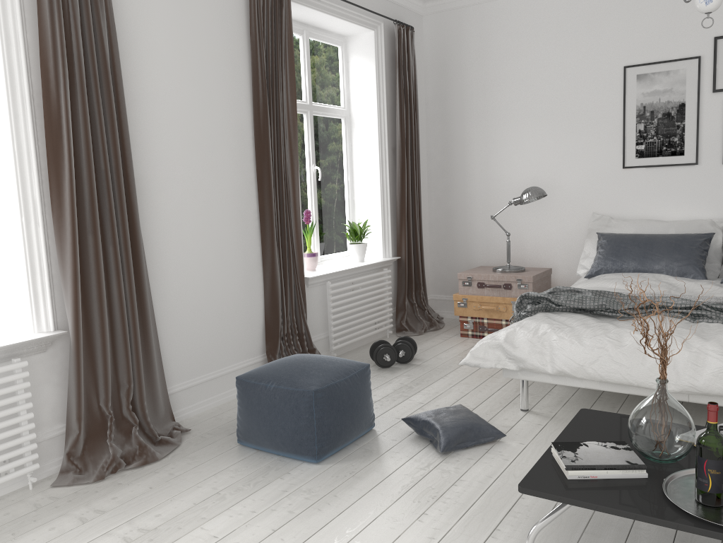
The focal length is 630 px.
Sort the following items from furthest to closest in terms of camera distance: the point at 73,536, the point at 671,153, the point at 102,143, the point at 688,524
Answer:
1. the point at 671,153
2. the point at 102,143
3. the point at 73,536
4. the point at 688,524

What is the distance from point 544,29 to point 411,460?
4014mm

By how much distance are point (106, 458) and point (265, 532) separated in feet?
3.34

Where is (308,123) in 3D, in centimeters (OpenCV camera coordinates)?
(-43, -120, 508)

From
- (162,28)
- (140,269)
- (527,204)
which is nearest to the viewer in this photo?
(140,269)

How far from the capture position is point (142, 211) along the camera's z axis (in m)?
3.38

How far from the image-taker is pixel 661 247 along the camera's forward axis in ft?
14.9

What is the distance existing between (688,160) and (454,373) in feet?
8.27

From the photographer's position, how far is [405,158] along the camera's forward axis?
18.0ft

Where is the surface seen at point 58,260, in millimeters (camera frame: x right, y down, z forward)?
(-1406, -51, 2910)

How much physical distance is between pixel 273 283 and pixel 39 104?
1.78 metres

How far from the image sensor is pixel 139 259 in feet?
10.5

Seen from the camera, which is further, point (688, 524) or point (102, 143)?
point (102, 143)

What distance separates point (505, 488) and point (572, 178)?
3.42 meters

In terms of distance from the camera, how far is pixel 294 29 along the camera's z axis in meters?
4.89

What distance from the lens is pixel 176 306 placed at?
359cm

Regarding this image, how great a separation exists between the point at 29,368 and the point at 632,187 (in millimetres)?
4507

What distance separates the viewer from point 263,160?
4.07 m

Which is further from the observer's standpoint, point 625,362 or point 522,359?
point 522,359

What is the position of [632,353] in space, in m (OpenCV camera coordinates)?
(1.33, 0.40, 3.07)

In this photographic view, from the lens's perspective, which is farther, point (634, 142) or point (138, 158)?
point (634, 142)

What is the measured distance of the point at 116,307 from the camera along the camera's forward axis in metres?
3.09

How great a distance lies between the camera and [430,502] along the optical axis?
2.56 metres
